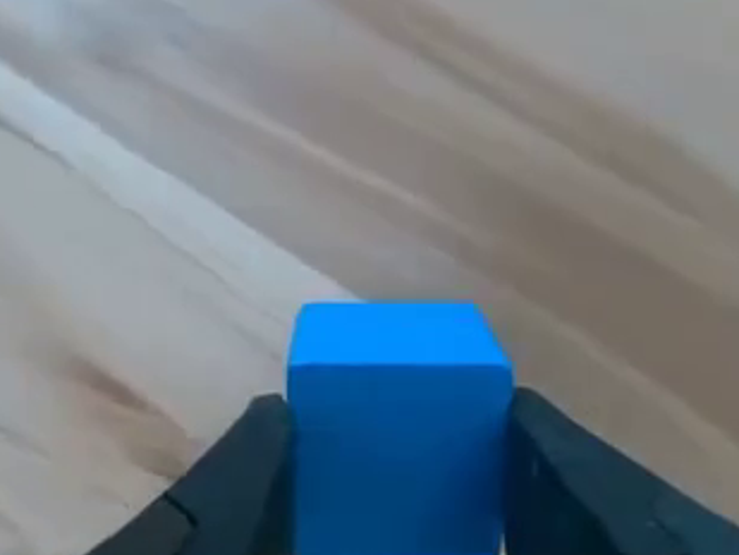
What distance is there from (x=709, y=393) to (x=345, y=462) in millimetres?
73

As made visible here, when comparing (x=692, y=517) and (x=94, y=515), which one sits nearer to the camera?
(x=692, y=517)

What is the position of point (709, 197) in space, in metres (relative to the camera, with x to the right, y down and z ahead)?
(0.058, -0.014, 0.138)

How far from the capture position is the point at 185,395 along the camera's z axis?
0.163 metres

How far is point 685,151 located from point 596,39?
0.082 ft

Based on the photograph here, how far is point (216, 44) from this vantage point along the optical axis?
15.6cm

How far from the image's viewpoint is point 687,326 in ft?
0.460

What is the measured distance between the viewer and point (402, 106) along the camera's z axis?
0.149 metres

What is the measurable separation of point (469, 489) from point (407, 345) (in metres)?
0.021

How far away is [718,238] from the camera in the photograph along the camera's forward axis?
0.138m

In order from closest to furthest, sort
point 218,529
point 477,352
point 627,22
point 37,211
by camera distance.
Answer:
1. point 218,529
2. point 477,352
3. point 627,22
4. point 37,211

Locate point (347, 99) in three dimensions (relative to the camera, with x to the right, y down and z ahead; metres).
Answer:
(-0.004, -0.034, 0.151)

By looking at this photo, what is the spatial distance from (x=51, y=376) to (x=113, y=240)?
35 millimetres

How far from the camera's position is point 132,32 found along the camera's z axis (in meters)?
0.160

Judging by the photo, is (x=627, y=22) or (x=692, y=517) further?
(x=627, y=22)

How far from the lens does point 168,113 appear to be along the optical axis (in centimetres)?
15.9

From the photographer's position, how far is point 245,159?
0.157 m
